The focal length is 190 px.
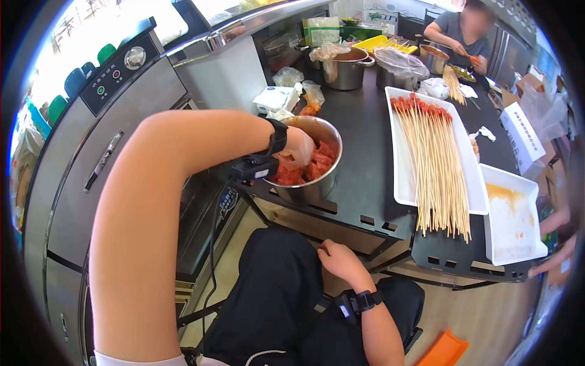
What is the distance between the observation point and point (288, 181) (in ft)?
1.10

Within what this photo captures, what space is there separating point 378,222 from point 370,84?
19.09 inches

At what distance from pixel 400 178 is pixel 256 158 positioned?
0.31m

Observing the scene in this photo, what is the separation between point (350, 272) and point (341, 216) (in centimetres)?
11.3

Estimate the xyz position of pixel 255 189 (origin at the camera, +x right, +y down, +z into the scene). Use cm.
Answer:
(-9.3, 1.2, 42.1)

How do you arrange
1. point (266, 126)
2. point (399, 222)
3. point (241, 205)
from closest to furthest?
point (266, 126)
point (399, 222)
point (241, 205)

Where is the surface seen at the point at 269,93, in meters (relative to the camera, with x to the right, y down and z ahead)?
(-0.084, -0.273, 0.521)

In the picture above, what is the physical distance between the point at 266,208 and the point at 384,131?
0.62m

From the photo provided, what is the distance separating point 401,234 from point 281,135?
0.947 ft

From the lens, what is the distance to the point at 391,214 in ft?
1.12

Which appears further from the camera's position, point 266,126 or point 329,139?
point 329,139

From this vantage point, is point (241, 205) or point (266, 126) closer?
point (266, 126)

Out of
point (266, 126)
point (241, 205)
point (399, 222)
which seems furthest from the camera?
point (241, 205)

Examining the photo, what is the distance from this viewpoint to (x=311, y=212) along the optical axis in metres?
0.38

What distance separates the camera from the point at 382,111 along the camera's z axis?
53.1 cm

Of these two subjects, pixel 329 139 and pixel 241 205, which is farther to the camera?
pixel 241 205

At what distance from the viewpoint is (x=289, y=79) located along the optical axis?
1.876 feet

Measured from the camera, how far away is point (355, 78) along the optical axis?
1.775 ft

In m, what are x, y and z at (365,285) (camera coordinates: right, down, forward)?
(0.119, 0.174, 0.273)

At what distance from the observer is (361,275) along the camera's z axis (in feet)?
0.94

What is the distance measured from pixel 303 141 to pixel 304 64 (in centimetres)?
61.1

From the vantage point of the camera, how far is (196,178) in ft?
3.22

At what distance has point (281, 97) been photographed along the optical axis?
503mm
